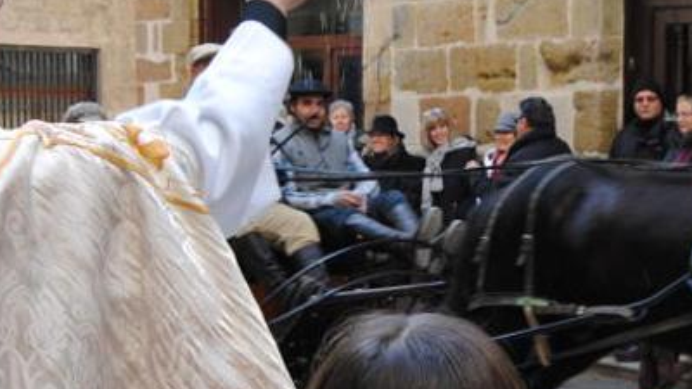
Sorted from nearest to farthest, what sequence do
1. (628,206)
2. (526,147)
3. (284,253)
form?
(628,206), (284,253), (526,147)

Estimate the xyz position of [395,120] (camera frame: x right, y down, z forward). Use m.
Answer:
(0.35, -0.52, 10.32)

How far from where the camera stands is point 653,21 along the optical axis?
950 centimetres

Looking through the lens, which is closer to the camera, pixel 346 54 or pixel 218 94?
pixel 218 94

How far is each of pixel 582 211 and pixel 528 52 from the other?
4339 mm

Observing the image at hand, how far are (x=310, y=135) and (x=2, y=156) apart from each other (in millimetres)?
6241

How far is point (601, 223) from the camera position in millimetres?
5544

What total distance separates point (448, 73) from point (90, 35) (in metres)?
13.4

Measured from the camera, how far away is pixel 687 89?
371 inches

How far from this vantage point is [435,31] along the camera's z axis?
1044 centimetres

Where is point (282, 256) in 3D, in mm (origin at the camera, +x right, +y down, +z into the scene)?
(-288, 285, 6709)

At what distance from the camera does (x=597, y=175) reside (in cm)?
572

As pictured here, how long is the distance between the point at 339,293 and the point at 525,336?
874mm

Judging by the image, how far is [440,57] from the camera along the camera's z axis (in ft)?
34.2

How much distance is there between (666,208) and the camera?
17.7ft

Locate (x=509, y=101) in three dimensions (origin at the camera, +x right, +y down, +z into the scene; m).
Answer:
(1.11, -0.64, 9.93)

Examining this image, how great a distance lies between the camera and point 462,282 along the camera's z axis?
5950 millimetres

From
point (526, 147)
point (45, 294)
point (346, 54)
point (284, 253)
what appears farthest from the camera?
point (346, 54)

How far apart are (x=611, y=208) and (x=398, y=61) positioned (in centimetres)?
533

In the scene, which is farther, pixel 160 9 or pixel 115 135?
pixel 160 9

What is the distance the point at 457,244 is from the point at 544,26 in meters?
3.98

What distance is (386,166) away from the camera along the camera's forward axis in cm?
948

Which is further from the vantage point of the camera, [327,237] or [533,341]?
[327,237]
